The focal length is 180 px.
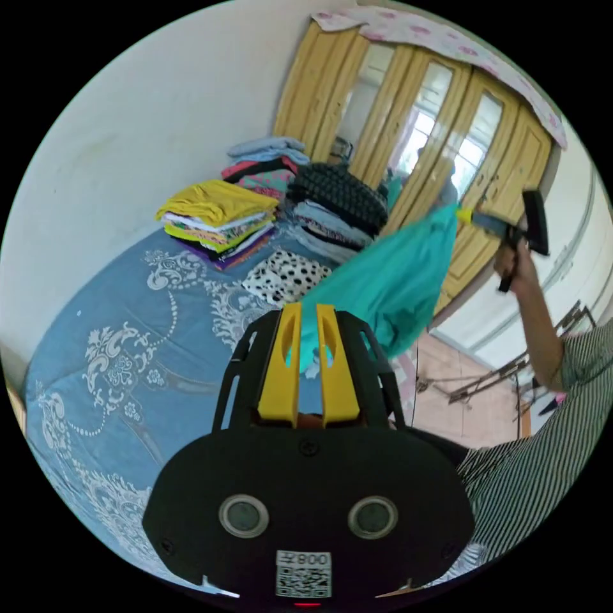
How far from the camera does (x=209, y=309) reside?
0.877 m

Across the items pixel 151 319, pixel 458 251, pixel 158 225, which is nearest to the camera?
pixel 151 319

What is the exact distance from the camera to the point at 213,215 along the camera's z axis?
79.7 cm

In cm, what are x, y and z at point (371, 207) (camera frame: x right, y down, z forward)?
(40.9, -66.8, 100.2)

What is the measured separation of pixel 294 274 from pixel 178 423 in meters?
1.012

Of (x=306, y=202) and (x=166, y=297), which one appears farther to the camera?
(x=306, y=202)

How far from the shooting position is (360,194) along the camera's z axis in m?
0.976

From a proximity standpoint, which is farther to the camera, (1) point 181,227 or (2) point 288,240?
(2) point 288,240

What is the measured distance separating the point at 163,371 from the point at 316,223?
4.534ft

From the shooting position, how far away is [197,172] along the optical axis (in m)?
1.181

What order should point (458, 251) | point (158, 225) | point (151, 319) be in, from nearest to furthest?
point (151, 319), point (158, 225), point (458, 251)

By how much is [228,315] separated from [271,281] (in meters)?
0.314

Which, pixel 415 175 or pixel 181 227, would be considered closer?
pixel 181 227

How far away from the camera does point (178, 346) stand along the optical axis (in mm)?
716

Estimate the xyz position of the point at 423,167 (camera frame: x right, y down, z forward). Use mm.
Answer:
(1261, -1576, 1333)

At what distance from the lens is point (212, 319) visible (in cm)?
85.0

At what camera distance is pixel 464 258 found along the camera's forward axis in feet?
5.858

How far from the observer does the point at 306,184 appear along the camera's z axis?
3.508 feet

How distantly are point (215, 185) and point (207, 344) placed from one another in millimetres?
1139

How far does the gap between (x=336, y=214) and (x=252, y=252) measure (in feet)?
2.193

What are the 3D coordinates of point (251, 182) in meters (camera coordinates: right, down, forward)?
(-0.548, -1.244, 1.416)

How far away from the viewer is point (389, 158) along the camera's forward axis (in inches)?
56.36

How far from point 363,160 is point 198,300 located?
2112 millimetres
